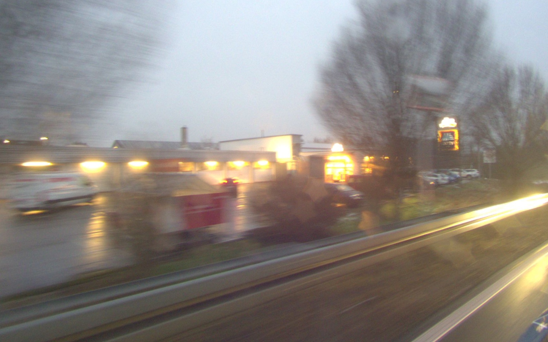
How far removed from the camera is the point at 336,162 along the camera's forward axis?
52.7 meters

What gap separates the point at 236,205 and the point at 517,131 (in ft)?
57.5

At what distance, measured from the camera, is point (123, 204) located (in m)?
8.09

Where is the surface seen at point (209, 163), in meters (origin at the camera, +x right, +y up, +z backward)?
(-8.87, 1.08, -46.49)

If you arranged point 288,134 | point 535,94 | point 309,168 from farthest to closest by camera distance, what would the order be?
point 288,134 → point 535,94 → point 309,168

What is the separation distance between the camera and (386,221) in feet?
61.1

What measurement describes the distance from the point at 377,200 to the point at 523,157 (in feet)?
26.8

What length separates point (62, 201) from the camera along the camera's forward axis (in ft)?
69.2

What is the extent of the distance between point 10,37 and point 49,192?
20.0 metres

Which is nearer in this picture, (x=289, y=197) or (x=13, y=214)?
(x=289, y=197)

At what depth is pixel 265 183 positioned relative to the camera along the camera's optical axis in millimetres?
13896

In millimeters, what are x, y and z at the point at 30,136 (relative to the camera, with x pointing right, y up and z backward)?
(-2957, 401, -4052)

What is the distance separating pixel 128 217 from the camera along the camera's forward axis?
28.1ft

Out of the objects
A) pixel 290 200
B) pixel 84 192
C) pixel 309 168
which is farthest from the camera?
pixel 309 168

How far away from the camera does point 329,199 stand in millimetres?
13258

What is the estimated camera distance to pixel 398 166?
11.2m

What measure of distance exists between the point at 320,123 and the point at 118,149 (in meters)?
31.5

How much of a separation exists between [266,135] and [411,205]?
135 feet

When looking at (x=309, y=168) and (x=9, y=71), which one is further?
(x=309, y=168)

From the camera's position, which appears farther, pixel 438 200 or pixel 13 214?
pixel 438 200

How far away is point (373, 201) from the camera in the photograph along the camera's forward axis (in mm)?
20324

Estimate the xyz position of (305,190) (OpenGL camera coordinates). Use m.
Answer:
(1.26, -0.74, -13.38)

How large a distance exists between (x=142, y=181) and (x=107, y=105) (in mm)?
4186
